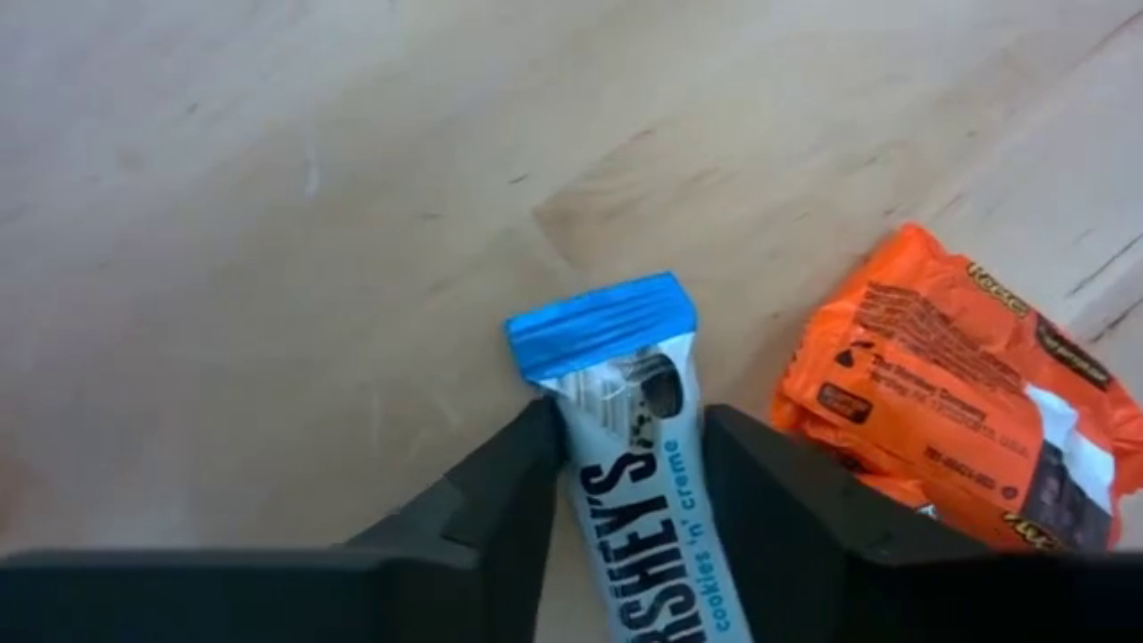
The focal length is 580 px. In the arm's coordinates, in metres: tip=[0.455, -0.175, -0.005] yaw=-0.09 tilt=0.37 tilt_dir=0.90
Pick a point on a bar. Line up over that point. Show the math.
Bar: at (622, 447)
Going straight down, the gripper lands at: (630, 427)
Offset right in the picture ≈ -0.004 m
Offset up in the picture ≈ -0.001 m
Picture right, in the arm's axes = (cos(yaw), sin(yaw)) = (cos(-0.09), sin(-0.09)) = (0.996, -0.090)
Picture up, in the arm's axes = (-sin(yaw), cos(yaw)) = (0.090, 0.996)
Move = offset right × picture right + offset up × picture up = -0.004 × (0.996, -0.090) + (-0.001) × (0.090, 0.996) = (-0.004, -0.001) m
Goal = tip + move = (0.455, -0.175) + (-0.004, -0.001) = (0.451, -0.176) m
Length of the move = √((-0.004)² + (-0.001)²) = 0.004 m
Lined up to begin with (within 0.02 m)? 0.004 < 0.02, so yes
